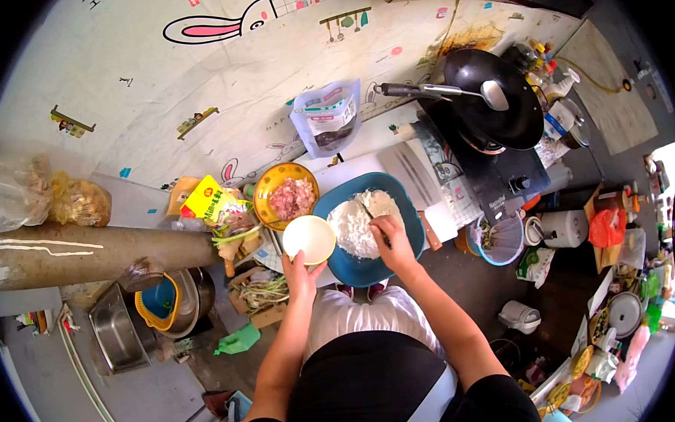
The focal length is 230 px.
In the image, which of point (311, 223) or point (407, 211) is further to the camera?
point (407, 211)

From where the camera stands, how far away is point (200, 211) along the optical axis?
0.510 meters

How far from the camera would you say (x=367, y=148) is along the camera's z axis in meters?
0.684

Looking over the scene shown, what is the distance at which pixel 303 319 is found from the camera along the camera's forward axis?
1.334 ft

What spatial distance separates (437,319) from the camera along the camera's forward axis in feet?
1.199

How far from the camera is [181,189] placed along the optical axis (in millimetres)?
496

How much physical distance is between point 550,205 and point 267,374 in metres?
1.664

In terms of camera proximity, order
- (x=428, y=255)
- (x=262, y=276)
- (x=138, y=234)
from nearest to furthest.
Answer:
(x=138, y=234)
(x=262, y=276)
(x=428, y=255)

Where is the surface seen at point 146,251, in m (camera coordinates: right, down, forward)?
(-0.385, 0.072, 0.348)

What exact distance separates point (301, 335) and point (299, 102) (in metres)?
0.470

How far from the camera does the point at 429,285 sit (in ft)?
1.304

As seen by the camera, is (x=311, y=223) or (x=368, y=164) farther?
(x=368, y=164)

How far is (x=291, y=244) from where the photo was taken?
48.3 centimetres

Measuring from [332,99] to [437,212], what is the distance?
416mm

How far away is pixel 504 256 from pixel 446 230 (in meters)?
0.541

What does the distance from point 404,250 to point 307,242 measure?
0.204 meters

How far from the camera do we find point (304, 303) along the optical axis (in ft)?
1.375

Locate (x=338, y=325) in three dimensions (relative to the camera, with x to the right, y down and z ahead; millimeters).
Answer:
(3, 219, 411)

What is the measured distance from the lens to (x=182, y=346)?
92.7 cm

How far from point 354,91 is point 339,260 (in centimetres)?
42.9

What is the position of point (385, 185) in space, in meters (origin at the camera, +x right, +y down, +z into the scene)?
(0.127, -0.068, 0.607)

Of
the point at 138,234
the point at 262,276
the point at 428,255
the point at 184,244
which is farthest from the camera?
the point at 428,255

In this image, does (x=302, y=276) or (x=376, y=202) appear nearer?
(x=302, y=276)
